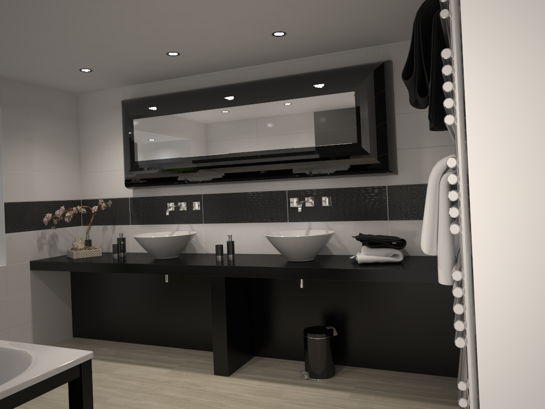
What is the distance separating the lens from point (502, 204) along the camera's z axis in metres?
0.71

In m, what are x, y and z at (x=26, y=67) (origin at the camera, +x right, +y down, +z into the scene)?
(-2.06, -1.02, 3.97)

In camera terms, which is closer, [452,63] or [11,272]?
[452,63]

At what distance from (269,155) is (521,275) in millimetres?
3230

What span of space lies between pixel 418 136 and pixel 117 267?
2.69 meters

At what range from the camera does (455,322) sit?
980 millimetres

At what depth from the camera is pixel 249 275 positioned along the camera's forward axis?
3511mm

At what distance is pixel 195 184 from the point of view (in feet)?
14.3

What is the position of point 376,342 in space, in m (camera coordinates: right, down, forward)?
(0.79, 1.18, 3.62)

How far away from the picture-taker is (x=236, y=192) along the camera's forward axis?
430cm

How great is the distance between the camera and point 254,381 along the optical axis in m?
3.48

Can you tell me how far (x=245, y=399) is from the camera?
3.19 metres

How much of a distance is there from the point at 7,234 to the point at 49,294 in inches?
29.9

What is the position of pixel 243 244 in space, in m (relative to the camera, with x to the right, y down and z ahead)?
(-0.26, 0.50, 4.27)

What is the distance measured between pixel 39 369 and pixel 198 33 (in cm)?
234

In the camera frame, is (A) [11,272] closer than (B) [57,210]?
Yes

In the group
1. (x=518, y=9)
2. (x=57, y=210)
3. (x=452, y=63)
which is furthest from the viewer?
(x=57, y=210)

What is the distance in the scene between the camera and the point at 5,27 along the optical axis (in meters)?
3.06

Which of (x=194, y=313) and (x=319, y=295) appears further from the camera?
(x=194, y=313)

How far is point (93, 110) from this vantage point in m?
4.95

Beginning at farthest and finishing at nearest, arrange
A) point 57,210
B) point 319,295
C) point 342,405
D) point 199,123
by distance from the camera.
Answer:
point 57,210 → point 199,123 → point 319,295 → point 342,405

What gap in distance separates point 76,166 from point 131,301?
1.57m

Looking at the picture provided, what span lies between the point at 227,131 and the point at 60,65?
1.49m
